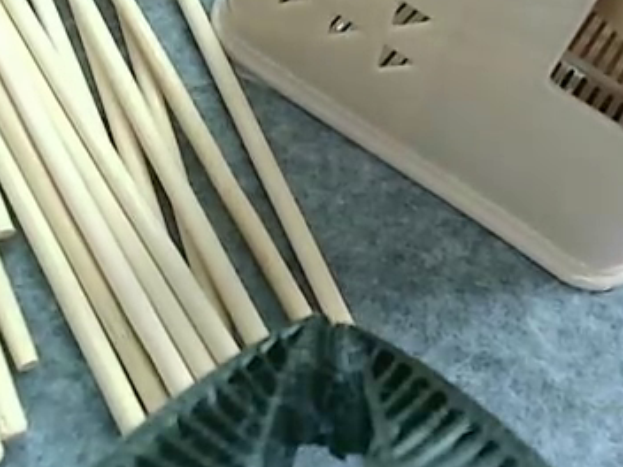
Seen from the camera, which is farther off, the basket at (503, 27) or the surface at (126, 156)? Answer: The surface at (126, 156).
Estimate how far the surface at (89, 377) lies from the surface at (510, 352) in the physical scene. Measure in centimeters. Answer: ~10.0 centimeters.
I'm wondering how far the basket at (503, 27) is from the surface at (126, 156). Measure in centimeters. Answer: ~9.9 centimeters.
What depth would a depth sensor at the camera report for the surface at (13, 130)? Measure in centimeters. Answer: ~20.0 centimeters.
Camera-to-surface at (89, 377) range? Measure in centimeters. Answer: ~18.1 centimeters.
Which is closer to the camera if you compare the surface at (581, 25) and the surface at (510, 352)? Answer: The surface at (581, 25).
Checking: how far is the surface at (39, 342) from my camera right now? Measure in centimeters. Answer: ~18.3 centimeters.
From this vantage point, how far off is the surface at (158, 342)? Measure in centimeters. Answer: ~17.8 centimeters.
